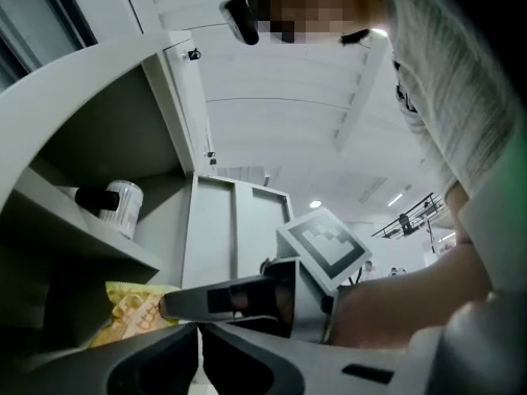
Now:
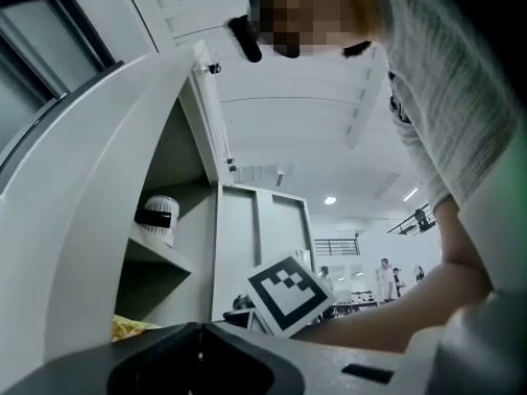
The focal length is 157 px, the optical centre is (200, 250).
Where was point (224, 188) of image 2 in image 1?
[200, 178]
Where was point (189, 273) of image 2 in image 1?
[156, 271]
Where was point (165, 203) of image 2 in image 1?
[125, 188]
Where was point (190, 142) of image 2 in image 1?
[162, 127]
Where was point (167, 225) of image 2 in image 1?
[116, 207]
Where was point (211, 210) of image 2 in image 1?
[184, 202]
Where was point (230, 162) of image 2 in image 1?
[210, 155]
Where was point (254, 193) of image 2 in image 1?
[232, 185]
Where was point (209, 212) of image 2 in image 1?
[182, 204]
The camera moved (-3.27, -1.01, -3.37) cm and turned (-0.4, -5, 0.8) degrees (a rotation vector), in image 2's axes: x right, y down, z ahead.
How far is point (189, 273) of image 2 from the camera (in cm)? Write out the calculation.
In image 1: (156, 271)
Lens distortion: small
Corrected for the turn = (156, 271) rotated by (0.4, 5, -0.8) degrees = (171, 270)
Parallax in x = 171 - 189 = -18 px
Pixels from centre = 171 - 200 = -29 px
Depth = (focal length * move right - pixels from centre * move ahead) / parallax = (157 * (-3.27) - (-29) * (-3.37)) / (-18) = (-513.39 - 97.73) / (-18) = -611.12 / (-18) = 34.0 cm
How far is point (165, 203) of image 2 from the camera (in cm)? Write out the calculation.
In image 1: (125, 188)
Lens distortion: too large to triangulate
Depth ≈ 23.4 cm
